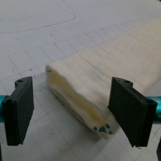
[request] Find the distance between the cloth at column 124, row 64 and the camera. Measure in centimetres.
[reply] Looks like 15.8 centimetres.
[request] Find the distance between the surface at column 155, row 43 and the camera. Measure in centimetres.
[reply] Looks like 21.7 centimetres.
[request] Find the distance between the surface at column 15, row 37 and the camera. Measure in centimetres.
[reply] Looks like 16.0 centimetres.
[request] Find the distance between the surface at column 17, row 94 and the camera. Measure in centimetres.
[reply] Looks like 7.1 centimetres.
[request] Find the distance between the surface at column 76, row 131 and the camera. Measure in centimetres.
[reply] Looks like 12.3 centimetres.
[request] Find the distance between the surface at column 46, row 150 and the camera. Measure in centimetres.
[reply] Looks like 10.5 centimetres.
